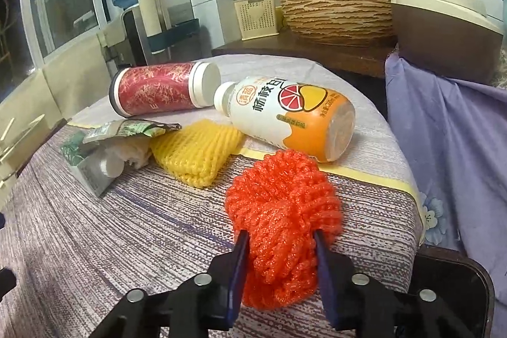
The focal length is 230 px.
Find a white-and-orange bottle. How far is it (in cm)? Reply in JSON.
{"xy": [292, 116], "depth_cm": 16.3}
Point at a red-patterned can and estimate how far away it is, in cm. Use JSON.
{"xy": [157, 88], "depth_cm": 26.0}
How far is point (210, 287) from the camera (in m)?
0.073
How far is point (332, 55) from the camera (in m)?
0.435
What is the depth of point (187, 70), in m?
0.255
